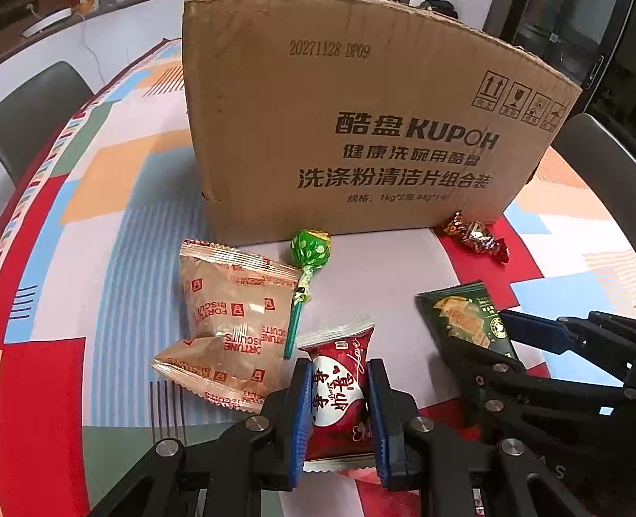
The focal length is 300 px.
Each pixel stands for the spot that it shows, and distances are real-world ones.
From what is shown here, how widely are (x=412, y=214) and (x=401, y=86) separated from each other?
0.330 feet

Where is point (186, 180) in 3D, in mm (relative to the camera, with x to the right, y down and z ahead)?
(-113, -69, 236)

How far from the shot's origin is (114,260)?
7.07 inches

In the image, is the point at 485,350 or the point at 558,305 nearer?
the point at 485,350

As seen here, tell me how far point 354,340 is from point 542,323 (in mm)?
115

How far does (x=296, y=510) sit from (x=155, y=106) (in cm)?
46.4

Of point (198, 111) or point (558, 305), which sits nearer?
point (198, 111)

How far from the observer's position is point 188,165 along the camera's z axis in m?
0.250

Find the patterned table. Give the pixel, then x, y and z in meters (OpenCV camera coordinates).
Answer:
(97,263), at (-0.161, -0.002, 0.177)

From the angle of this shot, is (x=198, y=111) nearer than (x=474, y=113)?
Yes

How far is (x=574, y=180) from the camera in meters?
0.358

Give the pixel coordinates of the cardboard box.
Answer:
(342, 121)

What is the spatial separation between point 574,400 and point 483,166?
15.2 cm

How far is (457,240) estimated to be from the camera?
21.8cm

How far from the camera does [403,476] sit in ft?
0.185

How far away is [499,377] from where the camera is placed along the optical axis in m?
0.099

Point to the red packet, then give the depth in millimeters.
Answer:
(339, 390), 102 millimeters

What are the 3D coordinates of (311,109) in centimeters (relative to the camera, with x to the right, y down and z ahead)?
(-0.4, -6.7, 12.3)

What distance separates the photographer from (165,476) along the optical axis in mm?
50

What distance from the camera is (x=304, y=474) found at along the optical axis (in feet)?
0.375
